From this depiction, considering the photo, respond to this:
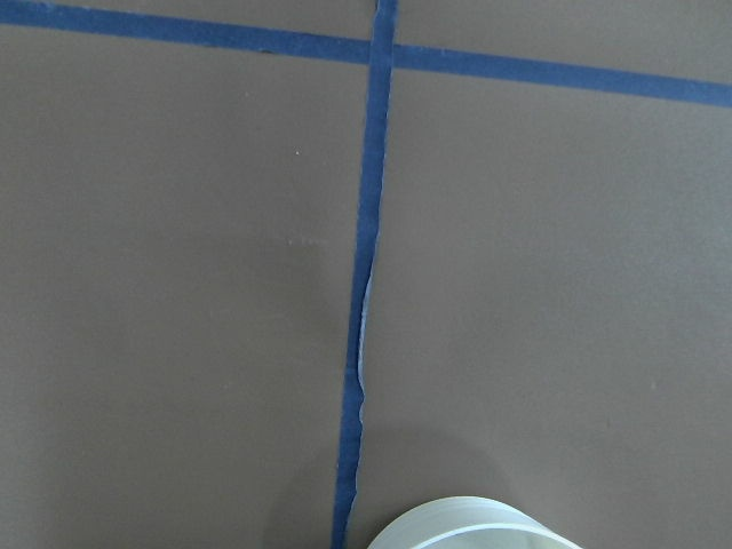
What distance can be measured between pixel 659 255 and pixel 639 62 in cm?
8.8

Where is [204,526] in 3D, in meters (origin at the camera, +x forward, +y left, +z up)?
(0.239, 0.073, -0.112)

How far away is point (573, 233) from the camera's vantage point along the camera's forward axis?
0.244m

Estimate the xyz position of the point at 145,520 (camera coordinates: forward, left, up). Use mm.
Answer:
(236, 98, -108)

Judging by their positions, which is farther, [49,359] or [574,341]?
[574,341]

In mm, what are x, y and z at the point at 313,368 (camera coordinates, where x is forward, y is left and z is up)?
(237, 23, -41)

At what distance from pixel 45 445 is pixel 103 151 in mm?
128

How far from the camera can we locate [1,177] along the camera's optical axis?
0.217 meters

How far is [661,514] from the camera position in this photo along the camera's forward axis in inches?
10.26

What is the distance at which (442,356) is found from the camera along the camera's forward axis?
0.796 feet

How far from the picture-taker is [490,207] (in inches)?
9.39

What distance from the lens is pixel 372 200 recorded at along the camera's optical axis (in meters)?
0.233

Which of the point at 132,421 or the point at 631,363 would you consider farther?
the point at 631,363

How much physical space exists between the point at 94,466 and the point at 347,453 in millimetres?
110

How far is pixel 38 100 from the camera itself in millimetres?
216

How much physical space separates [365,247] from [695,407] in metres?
0.179

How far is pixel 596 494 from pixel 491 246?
0.433 ft

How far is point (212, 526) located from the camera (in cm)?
23.9

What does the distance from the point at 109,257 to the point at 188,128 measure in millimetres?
64

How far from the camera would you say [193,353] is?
0.231 meters
